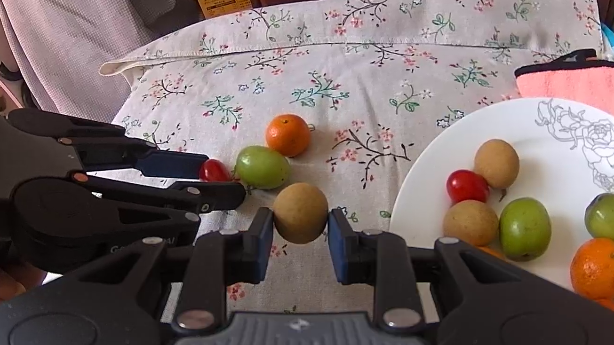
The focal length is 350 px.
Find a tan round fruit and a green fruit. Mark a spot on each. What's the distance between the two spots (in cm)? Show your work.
Tan round fruit: at (301, 207), depth ≈ 13.7 cm
Green fruit: at (523, 220), depth ≈ 14.2 cm
Offset in the image plane ≈ 11.0 cm
Depth offset = 14.2 - 13.7 = 0.5 cm
Distance = √(offset in the image plane² + depth offset²) = √(11.0² + 0.5²) = 11.0 cm
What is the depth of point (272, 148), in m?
0.24
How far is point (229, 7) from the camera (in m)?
0.55
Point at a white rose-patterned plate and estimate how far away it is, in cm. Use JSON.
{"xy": [578, 152], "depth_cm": 17.5}
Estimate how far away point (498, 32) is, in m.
0.28
